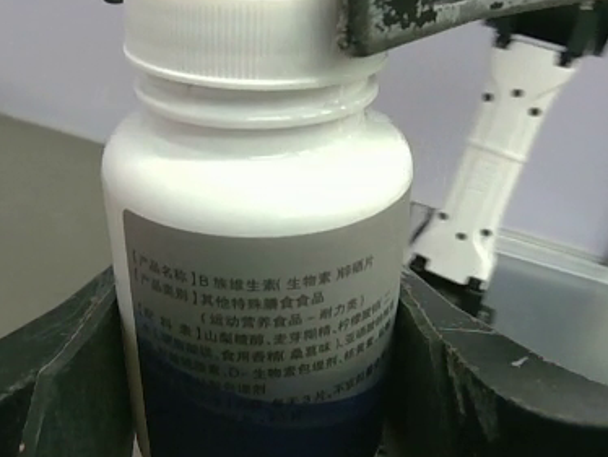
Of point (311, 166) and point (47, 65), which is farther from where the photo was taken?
point (47, 65)

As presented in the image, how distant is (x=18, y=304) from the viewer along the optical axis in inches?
24.36

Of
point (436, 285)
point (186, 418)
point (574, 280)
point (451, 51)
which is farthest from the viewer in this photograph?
point (574, 280)

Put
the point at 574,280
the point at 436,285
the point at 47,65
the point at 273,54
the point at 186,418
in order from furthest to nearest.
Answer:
the point at 47,65 > the point at 574,280 > the point at 436,285 > the point at 186,418 > the point at 273,54

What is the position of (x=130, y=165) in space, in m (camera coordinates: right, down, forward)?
(-0.025, -0.009, 0.091)

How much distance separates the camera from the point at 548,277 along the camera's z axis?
0.83 meters

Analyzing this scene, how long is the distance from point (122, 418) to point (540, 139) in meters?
0.77

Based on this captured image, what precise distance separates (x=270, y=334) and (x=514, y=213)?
2.698 feet

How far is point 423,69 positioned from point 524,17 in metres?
0.32

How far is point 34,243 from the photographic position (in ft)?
2.28

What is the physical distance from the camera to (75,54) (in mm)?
876

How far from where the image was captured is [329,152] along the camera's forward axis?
9.0 centimetres

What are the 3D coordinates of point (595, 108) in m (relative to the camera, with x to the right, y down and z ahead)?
(0.341, -0.142, 0.762)

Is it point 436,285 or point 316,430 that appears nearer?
point 316,430

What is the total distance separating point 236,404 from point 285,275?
0.02 metres

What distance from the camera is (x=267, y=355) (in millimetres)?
95

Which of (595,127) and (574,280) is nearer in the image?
(595,127)

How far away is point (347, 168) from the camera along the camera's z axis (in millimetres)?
90

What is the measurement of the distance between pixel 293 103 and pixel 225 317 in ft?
0.10

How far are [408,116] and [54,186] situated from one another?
18.22 inches

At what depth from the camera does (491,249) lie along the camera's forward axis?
524 millimetres

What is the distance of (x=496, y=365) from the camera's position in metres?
0.09

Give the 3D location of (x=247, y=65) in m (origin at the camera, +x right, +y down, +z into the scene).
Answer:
(-0.007, -0.021, 0.080)
